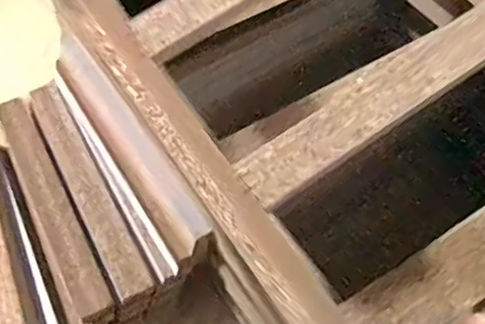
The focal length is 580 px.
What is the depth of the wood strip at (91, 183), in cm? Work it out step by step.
Edge pixels: (41, 89), (141, 295)
Physical size ≈ 27.4 cm
Size in the image = √((141 − 41)² + (295 − 89)²) = 229 px
Depth = focal length × physical size ÷ size in the image = 580 × 27.4 ÷ 229 = 69.4 cm
